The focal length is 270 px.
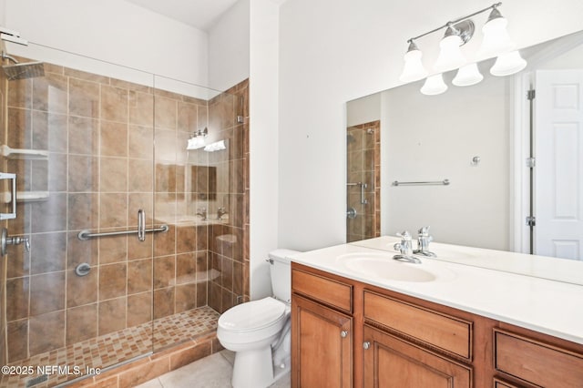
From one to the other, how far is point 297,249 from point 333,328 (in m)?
1.00

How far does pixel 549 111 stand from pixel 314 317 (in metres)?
1.30

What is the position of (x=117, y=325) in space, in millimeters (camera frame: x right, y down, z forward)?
(-1394, 1052, 2127)

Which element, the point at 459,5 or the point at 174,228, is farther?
the point at 174,228

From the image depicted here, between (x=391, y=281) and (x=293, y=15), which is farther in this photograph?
(x=293, y=15)

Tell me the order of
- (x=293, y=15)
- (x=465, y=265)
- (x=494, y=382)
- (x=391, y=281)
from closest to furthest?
(x=494, y=382) → (x=391, y=281) → (x=465, y=265) → (x=293, y=15)

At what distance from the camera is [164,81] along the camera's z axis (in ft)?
7.64

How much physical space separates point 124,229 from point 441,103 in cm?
239

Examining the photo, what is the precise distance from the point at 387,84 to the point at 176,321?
240 centimetres

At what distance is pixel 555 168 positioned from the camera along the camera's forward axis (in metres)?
1.02

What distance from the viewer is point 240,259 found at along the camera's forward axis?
2238mm

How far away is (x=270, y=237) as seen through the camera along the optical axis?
229cm

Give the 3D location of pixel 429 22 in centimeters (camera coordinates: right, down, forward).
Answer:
(70, -87, 135)

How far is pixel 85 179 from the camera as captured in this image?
1962 millimetres

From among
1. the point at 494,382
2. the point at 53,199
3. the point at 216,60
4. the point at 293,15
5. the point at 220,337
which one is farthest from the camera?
the point at 216,60

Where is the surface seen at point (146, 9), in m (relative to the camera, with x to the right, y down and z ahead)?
(-1.28, -1.63, 2.35)

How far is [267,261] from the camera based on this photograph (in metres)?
2.26

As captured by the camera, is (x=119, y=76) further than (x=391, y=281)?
Yes

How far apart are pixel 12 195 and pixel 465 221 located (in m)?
2.52

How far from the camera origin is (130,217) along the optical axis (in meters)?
2.19

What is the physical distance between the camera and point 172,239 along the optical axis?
231 centimetres

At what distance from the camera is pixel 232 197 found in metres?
2.30

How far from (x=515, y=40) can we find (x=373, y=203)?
968 millimetres
